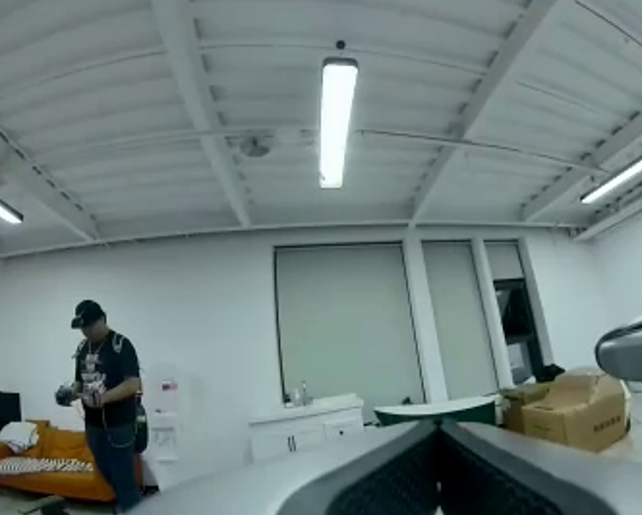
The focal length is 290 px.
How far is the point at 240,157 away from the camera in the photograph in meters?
2.607

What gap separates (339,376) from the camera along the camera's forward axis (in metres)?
3.103

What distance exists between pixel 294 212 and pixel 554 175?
308.1 centimetres

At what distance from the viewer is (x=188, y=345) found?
124.32 inches

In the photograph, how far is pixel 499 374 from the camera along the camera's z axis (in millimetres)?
2954

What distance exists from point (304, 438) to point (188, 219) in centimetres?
256.1

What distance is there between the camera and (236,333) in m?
3.203

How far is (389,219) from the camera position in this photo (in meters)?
3.409

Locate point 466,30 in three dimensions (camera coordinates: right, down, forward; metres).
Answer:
(0.748, -1.409, 1.390)

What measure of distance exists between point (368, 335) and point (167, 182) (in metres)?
2.579

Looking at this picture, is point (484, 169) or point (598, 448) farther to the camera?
point (484, 169)

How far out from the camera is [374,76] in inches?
71.45

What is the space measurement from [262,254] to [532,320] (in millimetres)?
3693

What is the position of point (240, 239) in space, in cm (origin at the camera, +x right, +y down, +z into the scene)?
(-93.1, -21.4, 357.2)

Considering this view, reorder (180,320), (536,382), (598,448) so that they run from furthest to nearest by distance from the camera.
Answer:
(180,320), (536,382), (598,448)

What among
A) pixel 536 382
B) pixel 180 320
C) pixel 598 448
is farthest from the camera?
pixel 180 320

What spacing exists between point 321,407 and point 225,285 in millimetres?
1701

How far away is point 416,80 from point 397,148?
746mm

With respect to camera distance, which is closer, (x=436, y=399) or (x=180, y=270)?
(x=436, y=399)

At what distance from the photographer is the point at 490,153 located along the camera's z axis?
2.436 metres

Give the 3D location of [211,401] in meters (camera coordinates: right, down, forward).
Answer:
(-1.198, 1.431, 2.955)

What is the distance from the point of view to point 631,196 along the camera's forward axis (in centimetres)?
250.6

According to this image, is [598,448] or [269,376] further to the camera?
[269,376]
